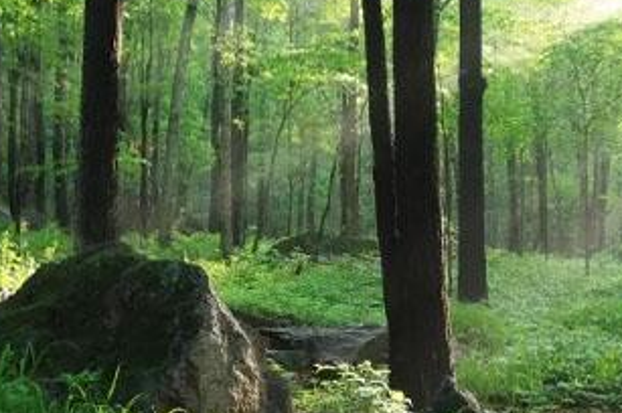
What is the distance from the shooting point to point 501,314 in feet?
46.5

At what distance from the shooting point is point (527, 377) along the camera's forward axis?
9.39m

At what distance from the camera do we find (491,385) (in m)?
9.24

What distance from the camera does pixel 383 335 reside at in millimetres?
10995

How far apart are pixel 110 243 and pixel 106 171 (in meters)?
2.26

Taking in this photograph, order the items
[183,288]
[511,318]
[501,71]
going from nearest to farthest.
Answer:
[183,288] → [511,318] → [501,71]

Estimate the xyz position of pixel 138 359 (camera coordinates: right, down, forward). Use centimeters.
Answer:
(-107, 95, 546)

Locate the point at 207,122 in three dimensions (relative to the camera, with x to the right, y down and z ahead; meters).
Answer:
(-4.57, -3.71, 39.08)

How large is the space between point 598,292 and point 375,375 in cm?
1241

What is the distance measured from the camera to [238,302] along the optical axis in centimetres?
1350

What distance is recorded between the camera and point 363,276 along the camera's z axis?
17717 mm

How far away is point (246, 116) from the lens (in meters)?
24.9

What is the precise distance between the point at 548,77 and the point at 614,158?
19699mm

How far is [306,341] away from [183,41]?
10.8 meters

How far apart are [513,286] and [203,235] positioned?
31.1ft

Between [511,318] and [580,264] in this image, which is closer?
[511,318]

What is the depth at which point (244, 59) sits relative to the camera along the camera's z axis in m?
19.4

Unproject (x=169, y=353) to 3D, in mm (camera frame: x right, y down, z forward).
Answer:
(-871, 902, 5406)

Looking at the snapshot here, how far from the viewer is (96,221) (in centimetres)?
895

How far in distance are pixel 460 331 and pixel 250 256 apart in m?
7.72

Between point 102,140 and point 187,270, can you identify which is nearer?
point 187,270

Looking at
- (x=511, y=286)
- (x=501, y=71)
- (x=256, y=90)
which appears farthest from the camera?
(x=256, y=90)

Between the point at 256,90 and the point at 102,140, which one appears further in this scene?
the point at 256,90
